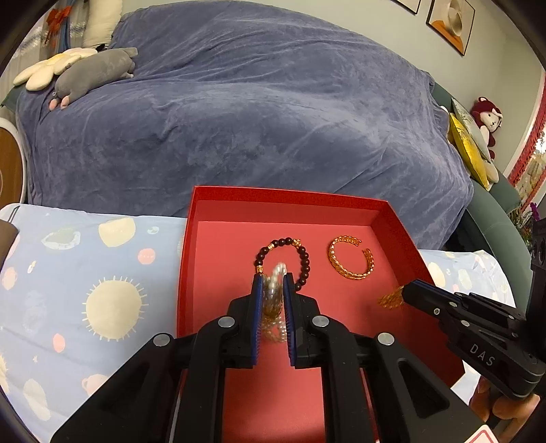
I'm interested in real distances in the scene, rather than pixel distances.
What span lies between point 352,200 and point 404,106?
107.4 centimetres

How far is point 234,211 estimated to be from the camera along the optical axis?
0.225 meters

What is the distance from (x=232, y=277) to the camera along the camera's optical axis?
0.192 meters

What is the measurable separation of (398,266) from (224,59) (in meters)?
0.966

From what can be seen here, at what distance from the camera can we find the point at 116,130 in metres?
0.461

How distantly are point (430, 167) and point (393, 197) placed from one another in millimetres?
247

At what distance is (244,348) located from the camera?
6.7cm

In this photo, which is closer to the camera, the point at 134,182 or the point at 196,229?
the point at 196,229

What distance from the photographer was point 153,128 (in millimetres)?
490

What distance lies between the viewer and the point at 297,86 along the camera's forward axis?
0.737 m

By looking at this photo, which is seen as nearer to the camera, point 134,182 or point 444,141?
point 134,182

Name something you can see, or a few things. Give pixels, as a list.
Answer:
- gold chain bracelet [391,300]
- red tray [191,245]
- blue patterned table [85,273]

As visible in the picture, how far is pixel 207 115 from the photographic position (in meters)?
0.504

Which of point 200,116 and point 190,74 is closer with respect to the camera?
point 200,116

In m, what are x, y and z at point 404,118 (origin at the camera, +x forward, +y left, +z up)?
(0.831, -0.674, 0.575)

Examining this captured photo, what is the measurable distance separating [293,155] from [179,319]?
557mm

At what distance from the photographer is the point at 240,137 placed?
54.6 centimetres

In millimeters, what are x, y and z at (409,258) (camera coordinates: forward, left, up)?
(211, -160, -34)
